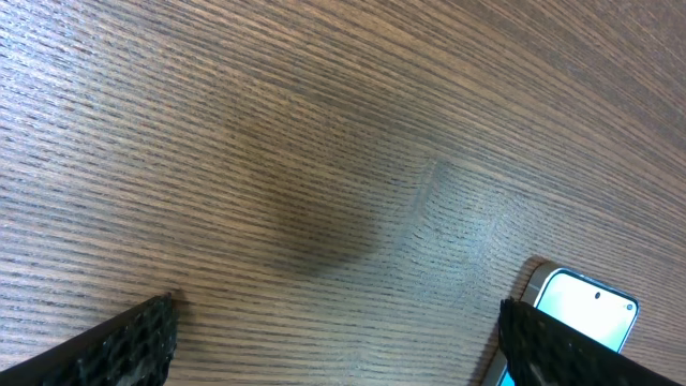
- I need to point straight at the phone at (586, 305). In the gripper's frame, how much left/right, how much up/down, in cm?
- Move 11.0 centimeters to the right and 4.1 centimeters down.
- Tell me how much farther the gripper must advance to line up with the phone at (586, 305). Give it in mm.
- Roughly 47 millimeters ahead of the tips.
